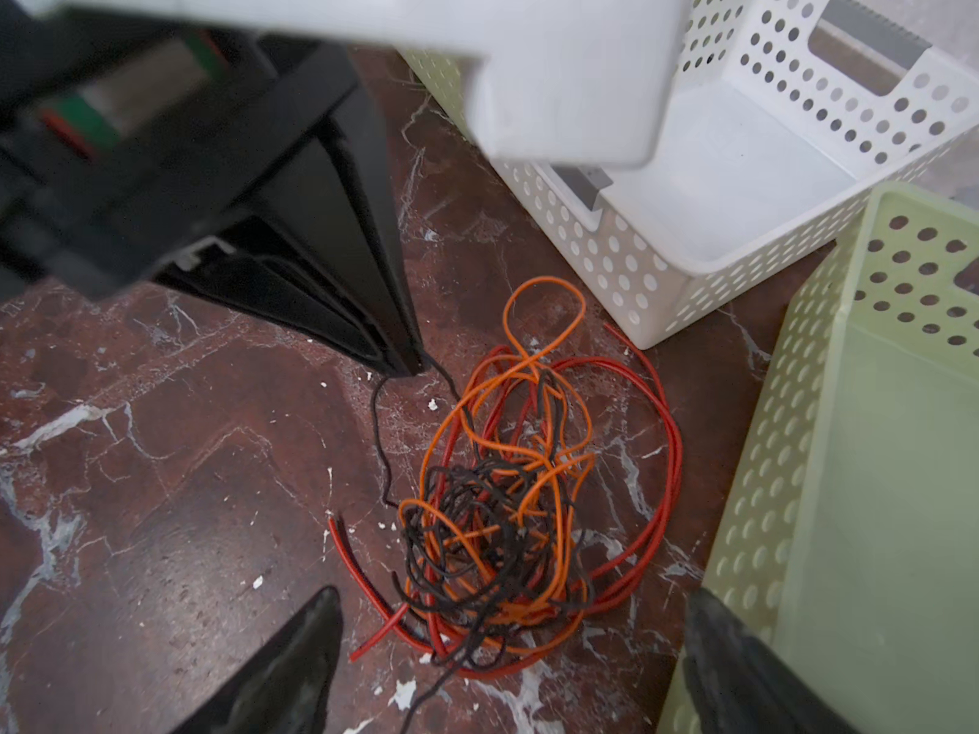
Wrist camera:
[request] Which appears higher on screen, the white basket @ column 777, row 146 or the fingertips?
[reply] the white basket @ column 777, row 146
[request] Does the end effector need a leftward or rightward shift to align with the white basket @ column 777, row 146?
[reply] right
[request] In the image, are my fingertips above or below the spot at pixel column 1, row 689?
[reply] above
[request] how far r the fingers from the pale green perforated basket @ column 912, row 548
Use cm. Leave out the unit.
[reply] 24.6
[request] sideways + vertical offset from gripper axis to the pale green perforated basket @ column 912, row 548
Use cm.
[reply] right by 21.3, down by 8.7
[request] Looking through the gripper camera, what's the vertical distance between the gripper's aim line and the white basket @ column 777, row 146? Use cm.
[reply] up by 8.8
